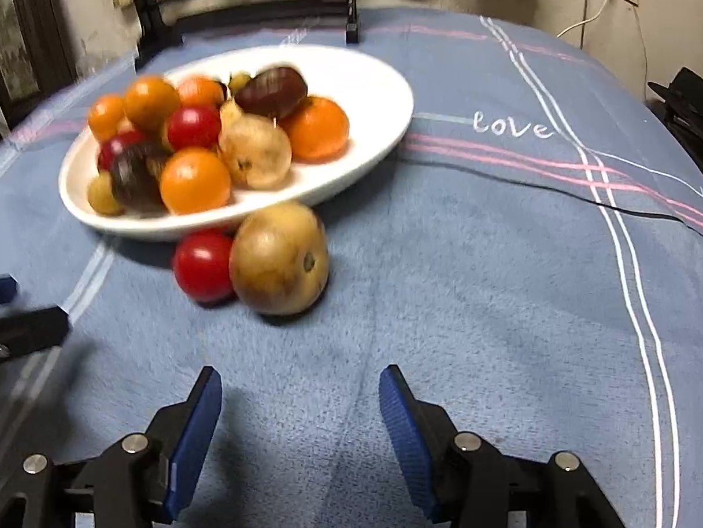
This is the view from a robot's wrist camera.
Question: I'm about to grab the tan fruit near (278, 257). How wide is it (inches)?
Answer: Probably around 1.5 in.

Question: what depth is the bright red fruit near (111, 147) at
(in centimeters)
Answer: Depth: 19.2 cm.

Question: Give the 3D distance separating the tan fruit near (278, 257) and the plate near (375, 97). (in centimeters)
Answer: It comes to 17.7 cm.

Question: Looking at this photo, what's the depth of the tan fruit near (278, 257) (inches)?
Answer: About 5.0 in from the camera.

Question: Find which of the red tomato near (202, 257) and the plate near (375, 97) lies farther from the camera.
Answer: It would be the plate.

